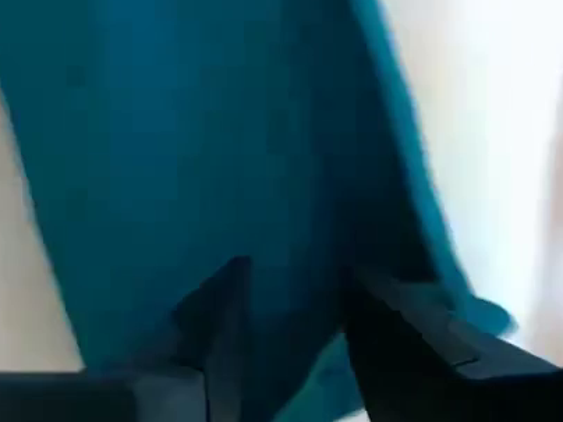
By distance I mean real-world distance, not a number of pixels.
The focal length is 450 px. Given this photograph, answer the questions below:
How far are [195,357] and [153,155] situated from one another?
3.69 inches

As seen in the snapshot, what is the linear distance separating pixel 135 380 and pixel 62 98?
0.421 ft

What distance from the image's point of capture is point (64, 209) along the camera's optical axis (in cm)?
13.6

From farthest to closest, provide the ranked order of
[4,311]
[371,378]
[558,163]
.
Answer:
[558,163] > [4,311] > [371,378]

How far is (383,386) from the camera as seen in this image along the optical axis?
78 millimetres

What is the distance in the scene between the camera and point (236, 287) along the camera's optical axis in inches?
3.35

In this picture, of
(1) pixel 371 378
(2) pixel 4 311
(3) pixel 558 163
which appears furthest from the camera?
(3) pixel 558 163

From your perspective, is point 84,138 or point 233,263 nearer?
point 233,263

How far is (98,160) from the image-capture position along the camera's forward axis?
0.456 feet

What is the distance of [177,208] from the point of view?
141 millimetres

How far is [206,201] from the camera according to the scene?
0.142m

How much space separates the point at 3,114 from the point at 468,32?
162 millimetres

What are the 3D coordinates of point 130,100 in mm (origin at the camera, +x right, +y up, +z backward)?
(-48, 35, -142)

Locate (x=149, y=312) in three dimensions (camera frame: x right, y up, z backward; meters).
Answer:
(-0.040, -0.031, -0.136)

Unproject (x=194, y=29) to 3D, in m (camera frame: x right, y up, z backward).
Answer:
(-0.028, 0.059, -0.145)

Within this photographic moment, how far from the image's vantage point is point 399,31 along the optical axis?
0.530ft

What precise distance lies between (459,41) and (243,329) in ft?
0.448

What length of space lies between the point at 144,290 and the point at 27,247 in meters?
0.037

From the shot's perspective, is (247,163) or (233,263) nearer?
(233,263)

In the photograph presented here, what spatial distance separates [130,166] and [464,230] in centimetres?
11.5

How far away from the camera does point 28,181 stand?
5.32 inches

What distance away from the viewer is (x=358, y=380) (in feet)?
0.300
